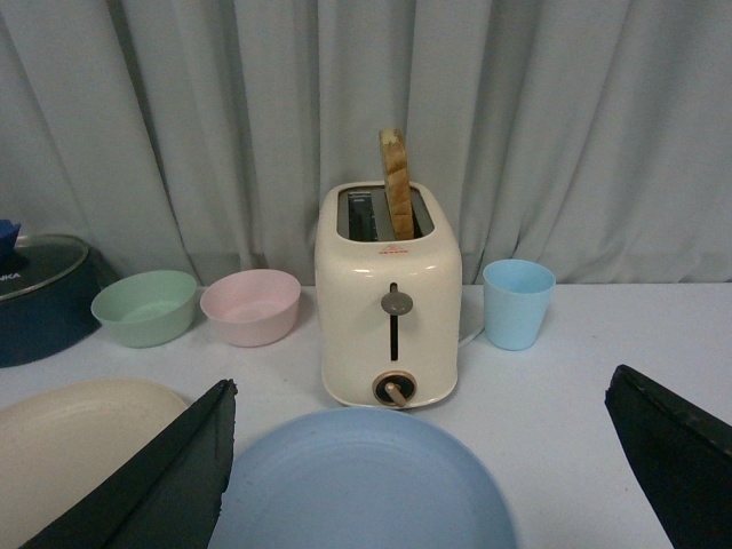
<question>What's the actual width across the cream toaster? Tell me briefly.</question>
<answer>It's about 120 mm across.</answer>
<question>Depth check: which is nearer the camera, the light blue cup or the cream toaster? Tell me briefly.</question>
<answer>Looks like the cream toaster.</answer>
<question>How wide is the light blue cup, so I know how far to open the claw? Tell me briefly.</question>
<answer>Close to 66 mm.</answer>
<question>So how long's the light blue cup? Tell me briefly.</question>
<answer>Maybe 100 mm.</answer>
<question>Between the blue plate at (344, 477) and the light blue cup at (507, 311), what's the distance? Tell me briefly.</question>
<answer>Somewhere around 238 mm.</answer>
<question>How long is the cream toaster, as best you can tell? Tell me briefly.</question>
<answer>187 mm.</answer>
